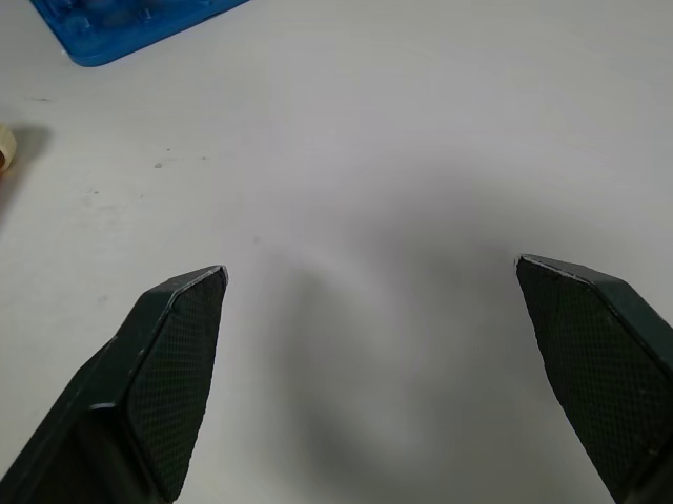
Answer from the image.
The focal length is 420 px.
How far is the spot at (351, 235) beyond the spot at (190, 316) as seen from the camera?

Approx. 6.5 cm

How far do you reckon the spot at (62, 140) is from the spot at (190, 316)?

Approx. 15.5 cm

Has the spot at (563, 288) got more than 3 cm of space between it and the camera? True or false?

True

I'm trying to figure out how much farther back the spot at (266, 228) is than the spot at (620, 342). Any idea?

Approx. 8.2 cm

